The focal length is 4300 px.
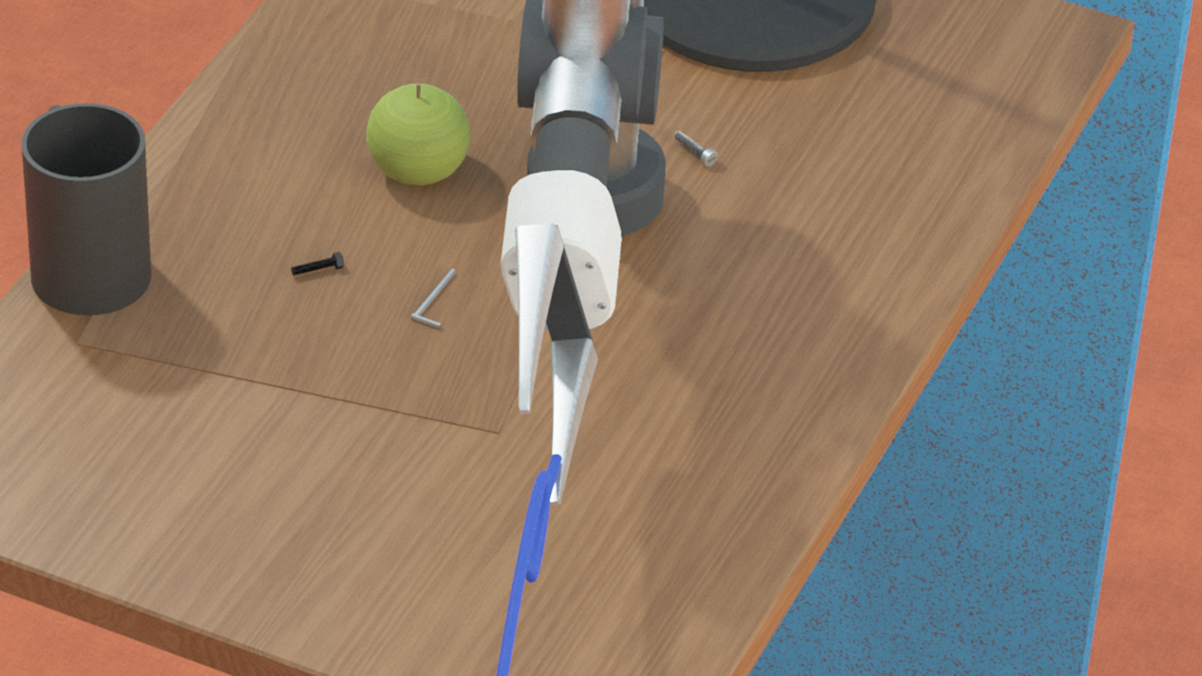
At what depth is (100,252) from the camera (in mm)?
2571

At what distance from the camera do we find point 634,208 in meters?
2.659

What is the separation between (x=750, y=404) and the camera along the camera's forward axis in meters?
2.564

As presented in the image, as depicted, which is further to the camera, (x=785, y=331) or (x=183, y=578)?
(x=785, y=331)

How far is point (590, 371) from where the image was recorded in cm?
245.6

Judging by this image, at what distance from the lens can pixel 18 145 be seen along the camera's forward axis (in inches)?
161.74

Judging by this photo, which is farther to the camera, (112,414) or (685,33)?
(685,33)

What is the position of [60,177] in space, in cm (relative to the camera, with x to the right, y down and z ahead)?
(-31.9, -9.5, 253.4)

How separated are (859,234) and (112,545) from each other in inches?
20.83

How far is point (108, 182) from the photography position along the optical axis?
2.538m

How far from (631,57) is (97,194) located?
326mm

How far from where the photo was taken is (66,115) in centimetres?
258.6

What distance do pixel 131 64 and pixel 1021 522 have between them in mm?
1254

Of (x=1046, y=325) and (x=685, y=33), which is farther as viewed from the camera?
(x=1046, y=325)

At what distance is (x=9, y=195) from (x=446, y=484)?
1633 mm

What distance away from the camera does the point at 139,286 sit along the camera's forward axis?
2.610 metres

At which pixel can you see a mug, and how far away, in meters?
(87, 208), 2.547 meters

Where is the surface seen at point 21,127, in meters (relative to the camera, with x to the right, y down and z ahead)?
(-0.557, -0.202, 4.129)
